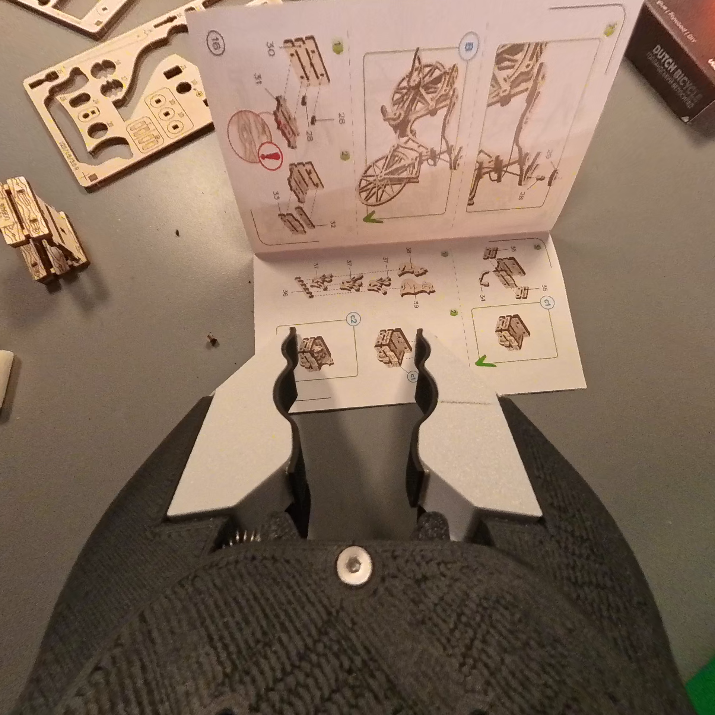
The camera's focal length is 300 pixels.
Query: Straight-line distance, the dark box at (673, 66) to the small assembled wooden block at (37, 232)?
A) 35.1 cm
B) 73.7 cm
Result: A)
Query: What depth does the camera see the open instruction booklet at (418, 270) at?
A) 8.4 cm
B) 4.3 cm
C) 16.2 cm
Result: C)
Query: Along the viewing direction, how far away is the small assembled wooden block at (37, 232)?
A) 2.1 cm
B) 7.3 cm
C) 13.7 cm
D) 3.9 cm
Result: C)
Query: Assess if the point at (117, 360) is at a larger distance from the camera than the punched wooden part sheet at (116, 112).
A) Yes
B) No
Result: B)
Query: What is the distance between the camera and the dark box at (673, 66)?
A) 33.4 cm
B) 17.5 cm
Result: B)
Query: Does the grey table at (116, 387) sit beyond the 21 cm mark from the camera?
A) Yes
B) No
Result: B)
